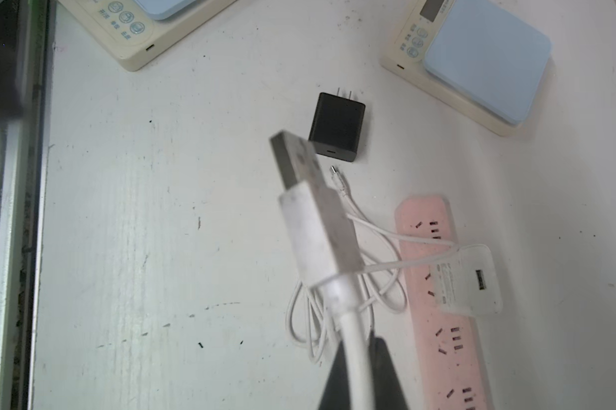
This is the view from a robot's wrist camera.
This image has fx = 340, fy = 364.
Which vertical edge of the frame is the closest one to the pink power strip at (441, 335), left or right?
A) left
B) right
B)
Which way should the white adapter at (473, 280) be pushed to move it toward the middle of the photo, left or right?
A) right
B) left
B)
Which way does the pink power strip at (441, 335) travel if it's shoved outward, away from the photo's middle, left or right?
A) left
B) right
B)
From the camera's view, does putting your hand on the left side of the black charger block at (337, 126) and pushing move the black charger block at (337, 126) toward the white adapter at (473, 280)?
A) no
B) yes
B)
